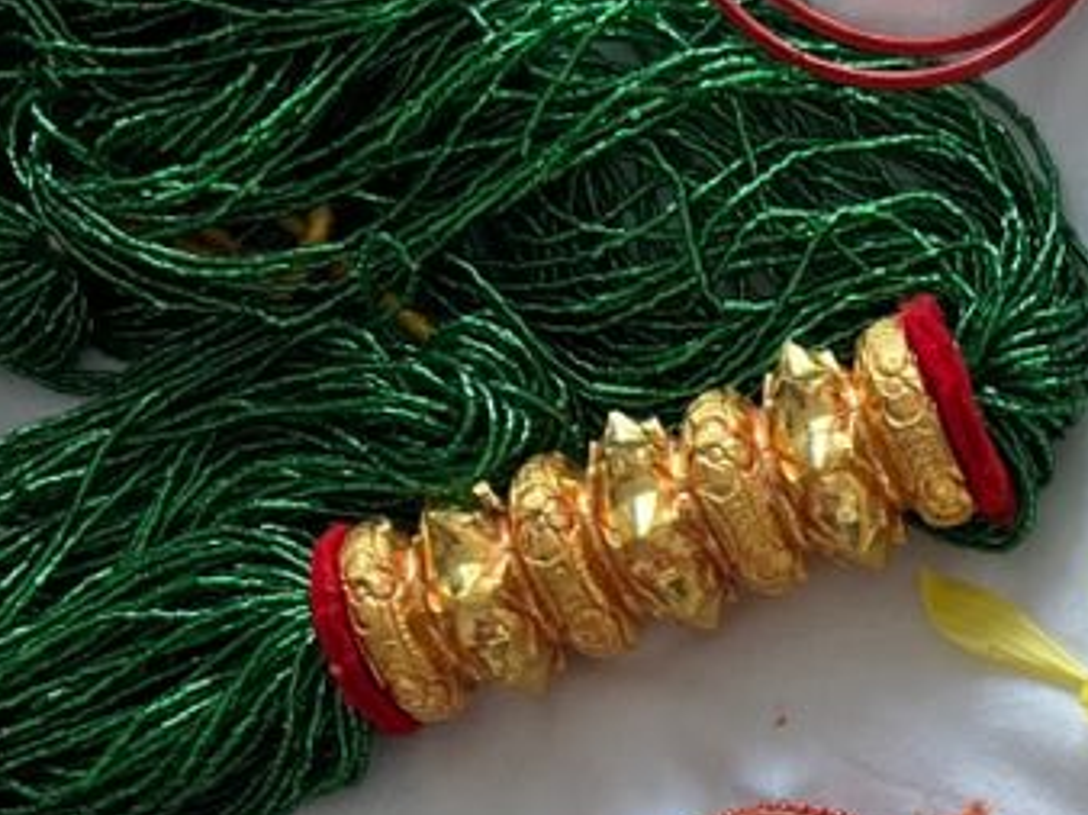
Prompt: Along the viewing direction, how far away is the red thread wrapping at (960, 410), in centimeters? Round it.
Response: Approx. 47 centimeters

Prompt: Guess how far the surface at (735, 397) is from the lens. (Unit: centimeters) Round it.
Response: Approx. 48 centimeters

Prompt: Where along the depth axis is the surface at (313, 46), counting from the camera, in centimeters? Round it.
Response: Approx. 48 centimeters

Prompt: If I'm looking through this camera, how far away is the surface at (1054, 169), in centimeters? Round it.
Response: Approx. 49 centimeters

